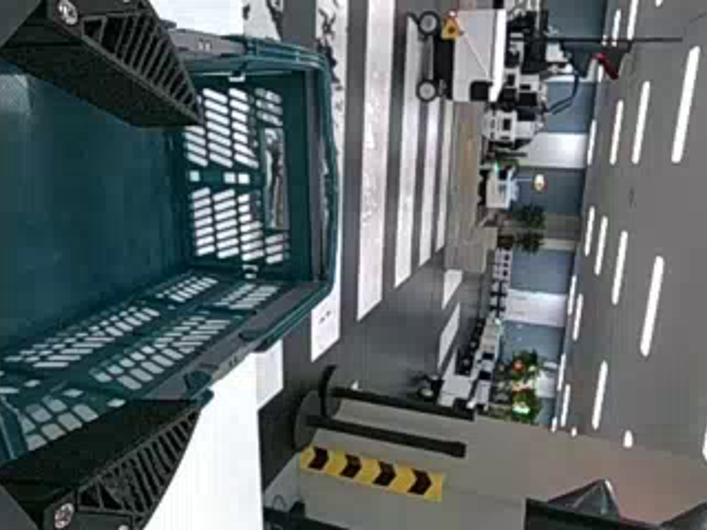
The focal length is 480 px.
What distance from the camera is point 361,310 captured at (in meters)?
3.402

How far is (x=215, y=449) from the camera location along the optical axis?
1.868 ft

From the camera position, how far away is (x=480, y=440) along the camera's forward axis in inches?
111.62

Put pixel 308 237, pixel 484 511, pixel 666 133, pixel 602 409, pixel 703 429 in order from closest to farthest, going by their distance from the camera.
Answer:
pixel 308 237
pixel 484 511
pixel 703 429
pixel 666 133
pixel 602 409

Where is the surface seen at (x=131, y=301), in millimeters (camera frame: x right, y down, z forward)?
(-183, 30, 406)

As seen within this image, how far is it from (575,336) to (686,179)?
23.804ft

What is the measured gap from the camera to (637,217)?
6.999 m

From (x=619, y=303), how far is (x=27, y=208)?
8.562 meters

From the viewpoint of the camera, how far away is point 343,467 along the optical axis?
8.410 ft

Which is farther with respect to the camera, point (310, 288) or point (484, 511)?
point (484, 511)

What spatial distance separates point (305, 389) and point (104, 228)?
237.9 centimetres

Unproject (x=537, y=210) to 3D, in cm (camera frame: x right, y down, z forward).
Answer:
(509.6, -149.3, 1291.6)

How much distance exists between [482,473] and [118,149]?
2600 millimetres

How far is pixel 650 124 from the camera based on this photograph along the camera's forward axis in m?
6.768

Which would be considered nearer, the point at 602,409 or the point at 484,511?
the point at 484,511

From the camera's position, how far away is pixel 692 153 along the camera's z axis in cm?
483.8

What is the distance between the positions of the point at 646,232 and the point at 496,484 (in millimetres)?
5439

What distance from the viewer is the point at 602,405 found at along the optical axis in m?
7.825

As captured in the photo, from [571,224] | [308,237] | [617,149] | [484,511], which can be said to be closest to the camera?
[308,237]

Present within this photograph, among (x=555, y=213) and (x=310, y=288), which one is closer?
(x=310, y=288)

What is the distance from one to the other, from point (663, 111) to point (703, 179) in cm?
217.6

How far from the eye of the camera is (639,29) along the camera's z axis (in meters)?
7.871

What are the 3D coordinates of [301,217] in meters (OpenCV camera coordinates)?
(-0.043, -0.040, 0.412)
